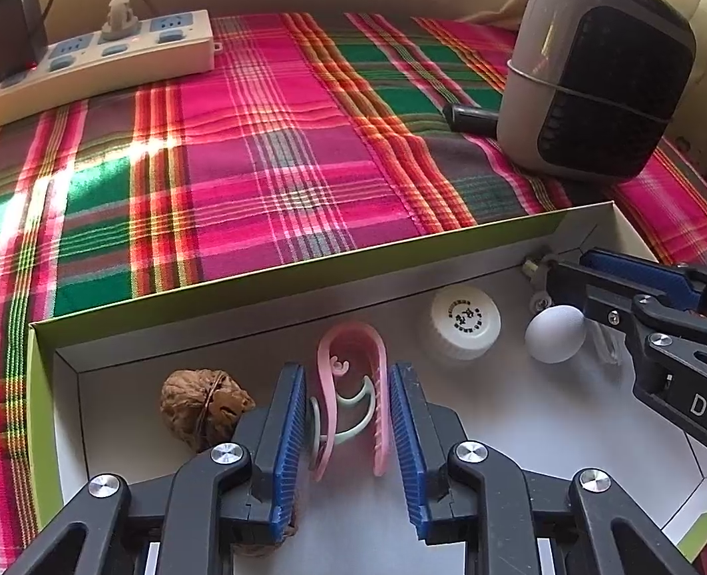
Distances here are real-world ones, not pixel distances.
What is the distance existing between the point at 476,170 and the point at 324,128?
8.9 centimetres

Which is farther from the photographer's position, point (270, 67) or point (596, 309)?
point (270, 67)

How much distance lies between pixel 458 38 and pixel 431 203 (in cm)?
26.9

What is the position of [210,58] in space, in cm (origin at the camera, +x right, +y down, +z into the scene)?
(-9.7, -15.5, 23.7)

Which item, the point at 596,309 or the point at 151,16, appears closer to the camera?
the point at 596,309

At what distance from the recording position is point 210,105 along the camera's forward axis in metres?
0.220

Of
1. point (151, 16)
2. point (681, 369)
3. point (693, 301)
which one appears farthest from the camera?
point (151, 16)

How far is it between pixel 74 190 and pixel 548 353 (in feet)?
0.754

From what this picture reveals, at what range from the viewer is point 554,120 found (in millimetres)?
185

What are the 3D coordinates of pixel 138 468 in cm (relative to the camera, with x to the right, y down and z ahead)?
(-6.8, 5.8, 10.9)

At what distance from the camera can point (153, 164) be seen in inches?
7.22

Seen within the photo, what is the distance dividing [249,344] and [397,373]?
5.6 centimetres

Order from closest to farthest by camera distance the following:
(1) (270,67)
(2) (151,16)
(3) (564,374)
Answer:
(3) (564,374)
(1) (270,67)
(2) (151,16)

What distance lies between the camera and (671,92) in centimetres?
16.5

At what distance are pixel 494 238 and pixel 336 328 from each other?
0.230ft

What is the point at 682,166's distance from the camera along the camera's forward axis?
299 mm

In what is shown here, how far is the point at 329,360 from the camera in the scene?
0.122m

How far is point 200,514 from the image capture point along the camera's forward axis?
59mm

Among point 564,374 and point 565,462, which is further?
point 564,374

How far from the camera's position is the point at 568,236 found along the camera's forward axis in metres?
0.174

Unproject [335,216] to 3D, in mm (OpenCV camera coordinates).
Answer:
(-8, -32, 182)

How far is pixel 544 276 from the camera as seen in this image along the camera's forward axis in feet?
0.550

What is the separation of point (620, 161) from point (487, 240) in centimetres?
14.0
